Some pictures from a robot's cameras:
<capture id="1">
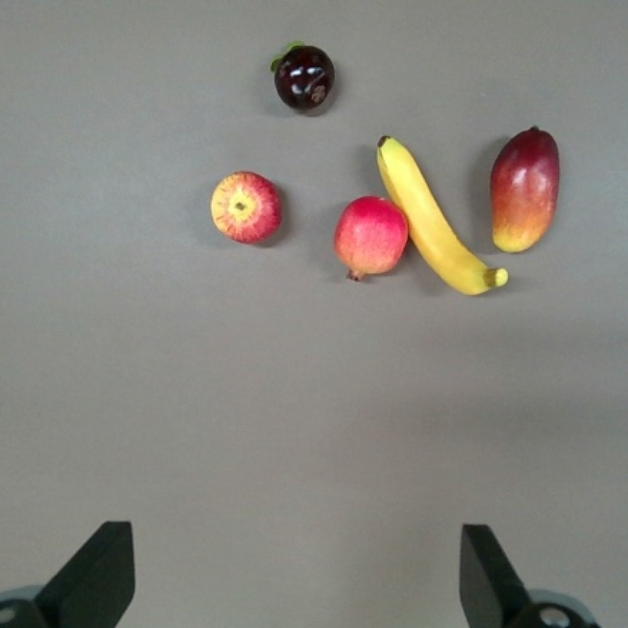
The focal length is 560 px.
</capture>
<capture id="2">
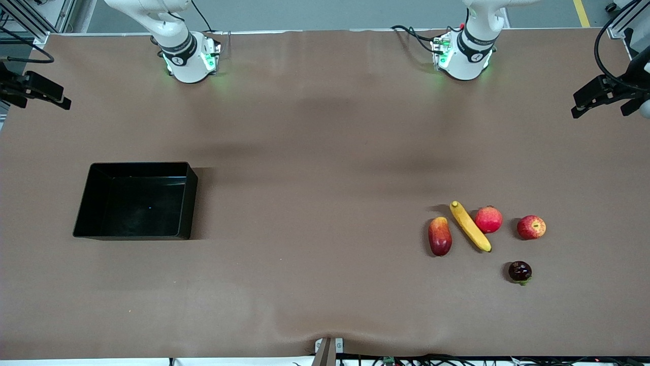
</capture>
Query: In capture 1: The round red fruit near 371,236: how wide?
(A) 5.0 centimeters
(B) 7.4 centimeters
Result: B
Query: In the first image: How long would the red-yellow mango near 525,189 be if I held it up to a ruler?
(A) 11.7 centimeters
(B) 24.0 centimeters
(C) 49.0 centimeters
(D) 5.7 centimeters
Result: A
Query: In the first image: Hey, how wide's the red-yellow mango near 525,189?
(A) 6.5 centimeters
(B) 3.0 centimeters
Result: A
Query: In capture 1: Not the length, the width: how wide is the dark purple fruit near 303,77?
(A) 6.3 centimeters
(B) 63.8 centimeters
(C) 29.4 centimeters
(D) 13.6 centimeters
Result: A
